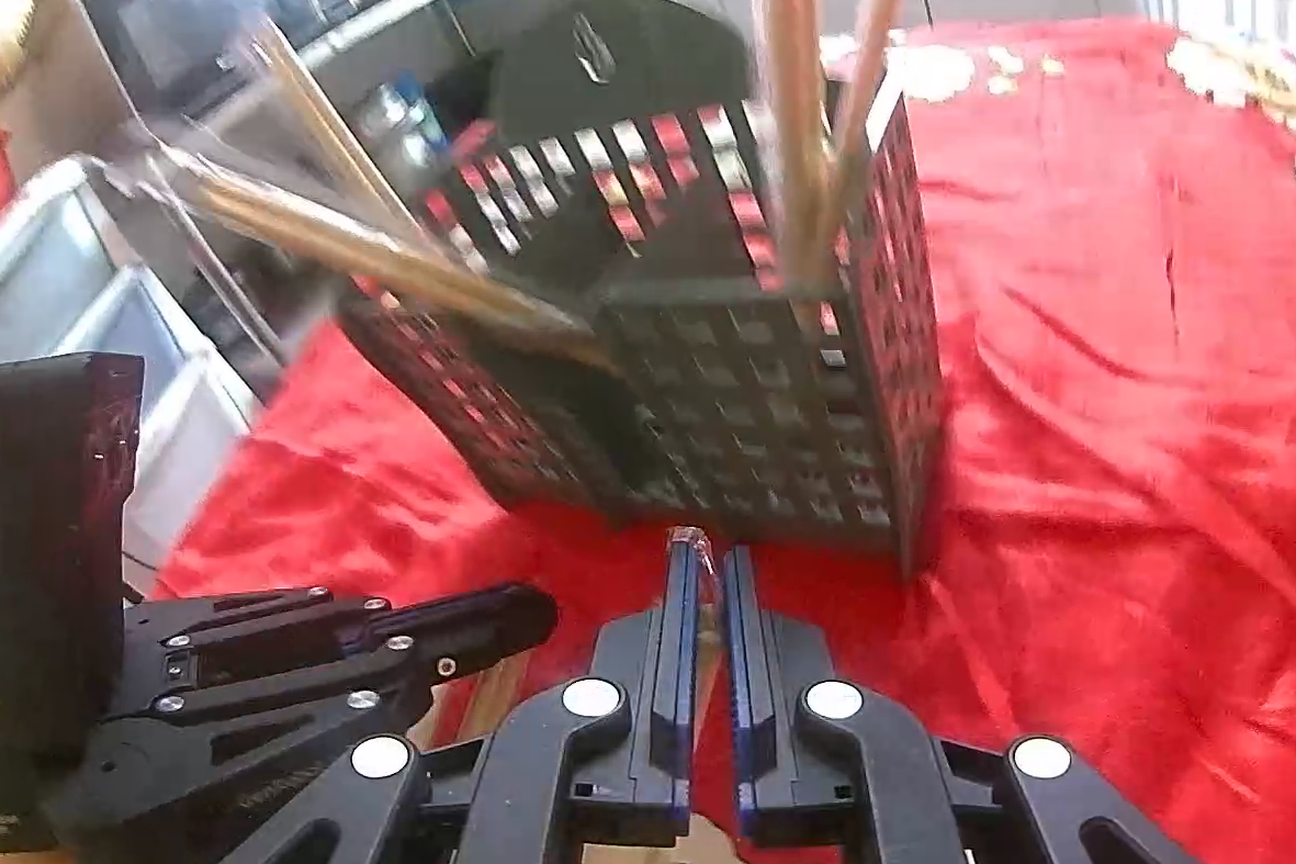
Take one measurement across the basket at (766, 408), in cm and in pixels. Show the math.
True size ~ 13.2 cm
Opposite edges: (613, 120), (660, 517)
Size in the image = sqrt((660 - 613)**2 + (517 - 120)**2) = 400 px
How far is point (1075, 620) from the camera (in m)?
0.15
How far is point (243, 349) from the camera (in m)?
0.90
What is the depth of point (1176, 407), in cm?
17.6
